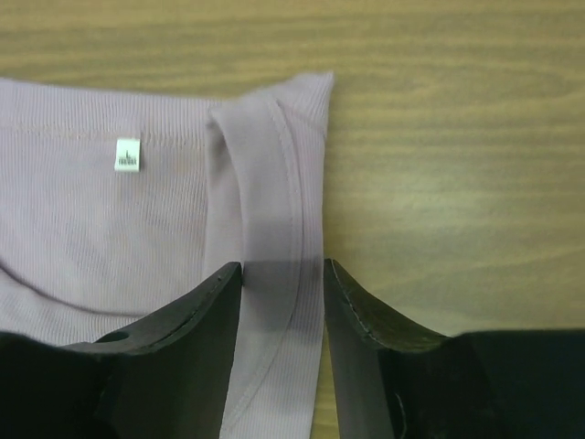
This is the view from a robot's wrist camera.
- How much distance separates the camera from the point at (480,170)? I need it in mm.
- 164 mm.
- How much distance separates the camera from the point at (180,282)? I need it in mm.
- 174 mm.
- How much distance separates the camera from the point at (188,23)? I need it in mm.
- 166 mm.
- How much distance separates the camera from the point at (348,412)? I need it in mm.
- 81 mm.
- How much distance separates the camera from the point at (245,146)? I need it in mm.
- 152 mm.
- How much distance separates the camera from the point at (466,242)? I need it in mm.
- 167 mm.
